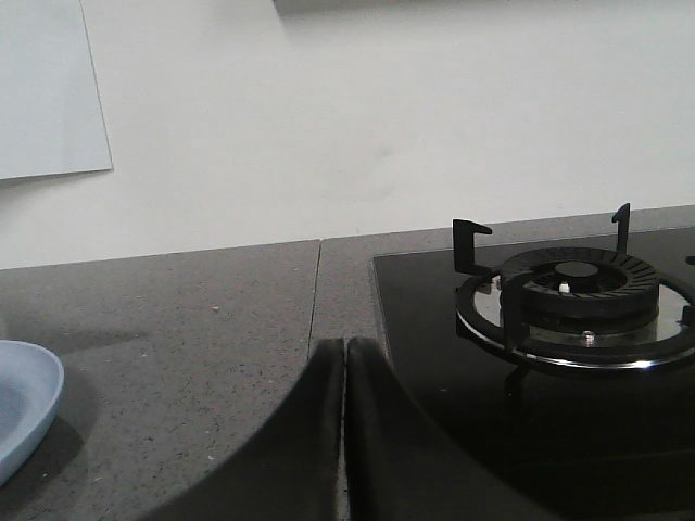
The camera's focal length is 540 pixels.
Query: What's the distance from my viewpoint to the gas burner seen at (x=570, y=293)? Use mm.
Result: 358 mm
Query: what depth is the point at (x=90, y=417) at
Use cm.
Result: 31.3 cm
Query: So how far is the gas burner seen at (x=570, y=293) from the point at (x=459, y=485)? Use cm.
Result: 32.1 cm
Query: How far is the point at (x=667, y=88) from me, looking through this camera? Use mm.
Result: 624 mm
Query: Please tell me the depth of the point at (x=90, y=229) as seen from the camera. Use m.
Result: 0.666 m
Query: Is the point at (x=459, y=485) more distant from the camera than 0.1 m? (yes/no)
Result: no
